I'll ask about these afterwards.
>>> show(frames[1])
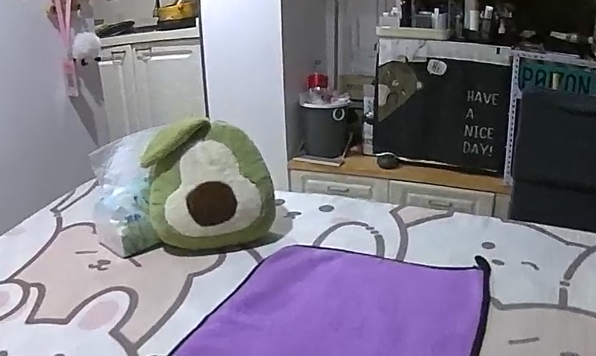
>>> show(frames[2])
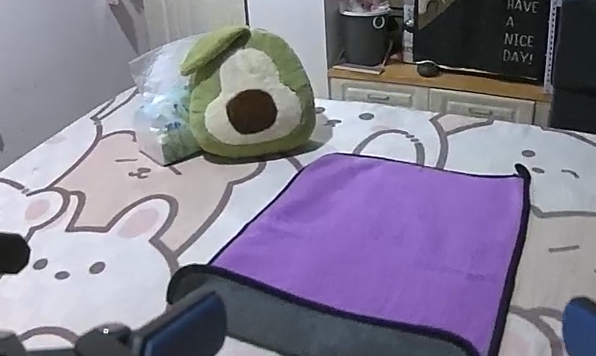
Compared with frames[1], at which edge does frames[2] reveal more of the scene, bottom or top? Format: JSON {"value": "bottom"}
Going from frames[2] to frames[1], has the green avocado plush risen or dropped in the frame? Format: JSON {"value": "dropped"}
